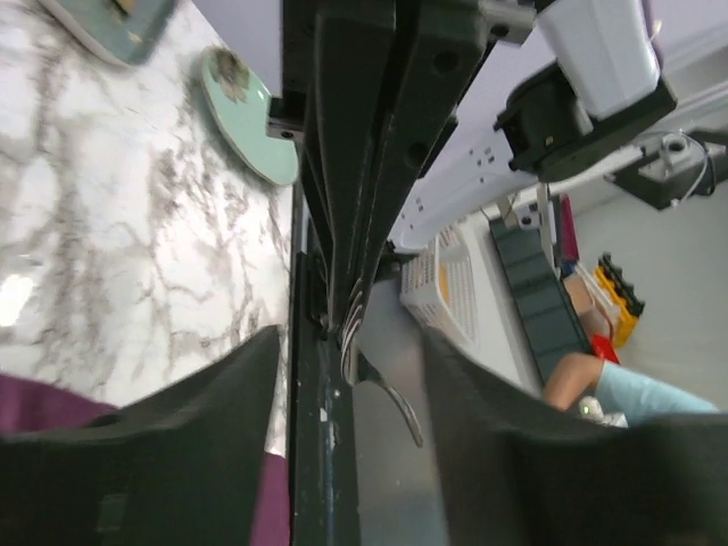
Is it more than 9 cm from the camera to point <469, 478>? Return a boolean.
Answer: False
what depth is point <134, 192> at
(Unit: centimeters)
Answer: Point <134, 192> sits about 38.5 cm away.
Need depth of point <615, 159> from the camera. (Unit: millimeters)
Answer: About 933 mm.
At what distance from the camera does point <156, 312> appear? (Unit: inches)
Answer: It's 14.2 in away.
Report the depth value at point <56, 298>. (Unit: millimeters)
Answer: Looks like 288 mm.
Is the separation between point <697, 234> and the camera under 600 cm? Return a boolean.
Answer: True
